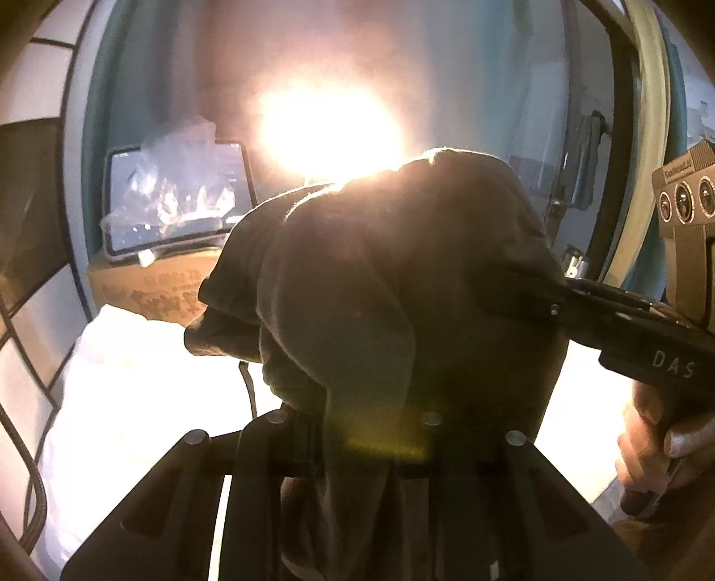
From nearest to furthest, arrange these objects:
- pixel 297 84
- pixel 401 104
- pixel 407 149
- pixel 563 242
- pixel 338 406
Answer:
pixel 338 406 → pixel 297 84 → pixel 401 104 → pixel 407 149 → pixel 563 242

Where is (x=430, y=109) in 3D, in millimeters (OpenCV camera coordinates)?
(131, -328, 390)

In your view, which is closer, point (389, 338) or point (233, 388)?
point (389, 338)

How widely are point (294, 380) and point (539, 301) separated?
0.099m

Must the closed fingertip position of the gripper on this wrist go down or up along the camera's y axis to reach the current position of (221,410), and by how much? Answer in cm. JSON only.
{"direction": "down", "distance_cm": 9.1}

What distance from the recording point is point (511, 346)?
9.8 cm

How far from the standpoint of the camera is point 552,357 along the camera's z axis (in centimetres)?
9.5

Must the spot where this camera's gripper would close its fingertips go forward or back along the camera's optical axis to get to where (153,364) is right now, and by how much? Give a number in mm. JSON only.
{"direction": "forward", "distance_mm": 122}

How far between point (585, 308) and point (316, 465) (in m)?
0.105

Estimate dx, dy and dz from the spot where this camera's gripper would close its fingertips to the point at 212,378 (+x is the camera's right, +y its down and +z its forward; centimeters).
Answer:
(-17.2, 6.6, 15.7)

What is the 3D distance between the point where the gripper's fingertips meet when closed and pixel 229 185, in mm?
323

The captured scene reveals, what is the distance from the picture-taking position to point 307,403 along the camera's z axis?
8.4 centimetres

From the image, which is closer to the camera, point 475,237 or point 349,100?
point 475,237

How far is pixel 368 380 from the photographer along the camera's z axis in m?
0.070

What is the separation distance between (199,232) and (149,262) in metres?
0.083

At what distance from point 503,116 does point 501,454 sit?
59.6 cm

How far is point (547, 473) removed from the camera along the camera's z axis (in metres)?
0.047

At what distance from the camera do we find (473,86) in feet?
1.199

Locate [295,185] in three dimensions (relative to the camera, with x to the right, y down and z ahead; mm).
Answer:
(-103, -187, 433)

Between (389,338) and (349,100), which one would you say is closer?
(389,338)

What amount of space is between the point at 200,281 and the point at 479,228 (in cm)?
37.1

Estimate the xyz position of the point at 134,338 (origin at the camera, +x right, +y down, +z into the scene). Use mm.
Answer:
(-263, 51, 245)

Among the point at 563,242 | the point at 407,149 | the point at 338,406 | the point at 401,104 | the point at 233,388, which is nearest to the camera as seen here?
the point at 338,406

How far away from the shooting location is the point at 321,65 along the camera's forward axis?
32.1 cm

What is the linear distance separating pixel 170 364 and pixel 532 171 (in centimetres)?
94.3

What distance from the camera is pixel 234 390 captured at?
285 millimetres

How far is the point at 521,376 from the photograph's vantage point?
0.097m
